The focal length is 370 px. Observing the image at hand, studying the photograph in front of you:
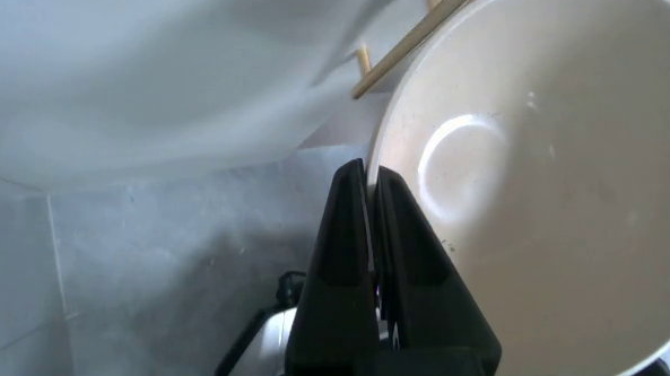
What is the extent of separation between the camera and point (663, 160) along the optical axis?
0.125m

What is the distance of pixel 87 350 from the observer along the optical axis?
0.672 metres

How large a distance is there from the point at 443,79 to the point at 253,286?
2.451ft

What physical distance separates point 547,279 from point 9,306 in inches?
25.39

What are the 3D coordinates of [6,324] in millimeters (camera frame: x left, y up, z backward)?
(431, -180, -483)

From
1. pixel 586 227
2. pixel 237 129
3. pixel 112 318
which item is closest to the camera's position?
pixel 586 227

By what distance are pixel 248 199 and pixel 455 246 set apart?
2.280 feet

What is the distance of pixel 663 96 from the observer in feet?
0.386

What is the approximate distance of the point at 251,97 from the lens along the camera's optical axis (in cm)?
30.3

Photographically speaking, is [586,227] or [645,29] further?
[586,227]

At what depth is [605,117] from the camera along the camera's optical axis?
0.133 metres

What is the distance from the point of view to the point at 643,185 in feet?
0.430

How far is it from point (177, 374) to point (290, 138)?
555 millimetres

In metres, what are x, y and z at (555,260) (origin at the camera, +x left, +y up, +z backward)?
(-0.089, -0.029, -0.145)

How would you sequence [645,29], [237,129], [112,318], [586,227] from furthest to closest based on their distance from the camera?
[112,318], [237,129], [586,227], [645,29]

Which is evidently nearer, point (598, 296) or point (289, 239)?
point (598, 296)

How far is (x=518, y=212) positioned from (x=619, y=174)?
38mm

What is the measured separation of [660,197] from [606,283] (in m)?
0.037

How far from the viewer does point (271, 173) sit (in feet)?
2.690

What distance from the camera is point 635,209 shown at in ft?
0.438

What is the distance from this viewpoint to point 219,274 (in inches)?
30.48

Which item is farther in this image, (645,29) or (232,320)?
(232,320)

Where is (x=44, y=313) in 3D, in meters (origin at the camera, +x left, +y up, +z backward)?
(0.471, -0.204, -0.596)
